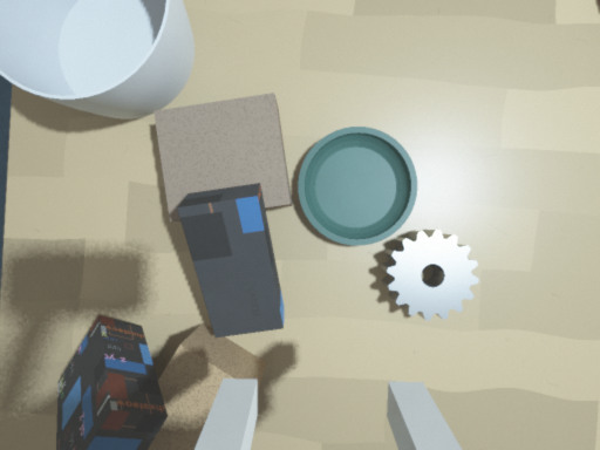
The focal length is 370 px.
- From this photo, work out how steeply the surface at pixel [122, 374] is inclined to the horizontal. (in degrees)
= 90
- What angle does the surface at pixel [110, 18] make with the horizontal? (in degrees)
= 0
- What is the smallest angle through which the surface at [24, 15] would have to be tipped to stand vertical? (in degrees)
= 7
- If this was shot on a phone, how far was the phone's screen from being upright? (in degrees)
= 88
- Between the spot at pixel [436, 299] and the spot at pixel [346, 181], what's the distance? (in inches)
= 4
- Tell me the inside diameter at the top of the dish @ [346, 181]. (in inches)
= 3
